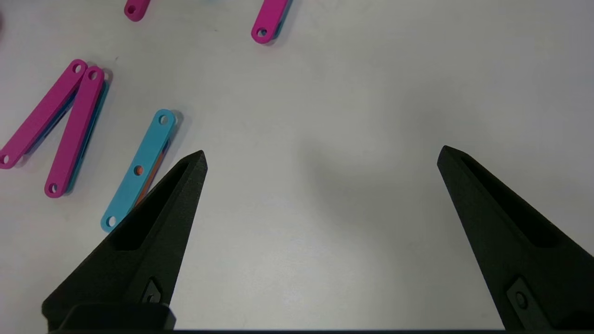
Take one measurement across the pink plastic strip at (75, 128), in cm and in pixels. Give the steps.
True size: about 12.9 cm
Endpoints: (52, 197), (97, 66)
Size in pixels = sqrt((97 - 52)^2 + (197 - 66)^2) = 139 px
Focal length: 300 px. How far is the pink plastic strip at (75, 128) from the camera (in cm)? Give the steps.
Distance from the camera = focal length * true size / size in pixels = 300 * 12.9 / 139 = 27.8 cm
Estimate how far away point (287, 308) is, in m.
0.240
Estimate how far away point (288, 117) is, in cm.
26.3
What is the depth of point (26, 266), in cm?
28.3
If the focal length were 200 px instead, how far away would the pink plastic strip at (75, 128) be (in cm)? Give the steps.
Distance from the camera = focal length * true size / size in pixels = 200 * 12.9 / 139 = 18.6 cm
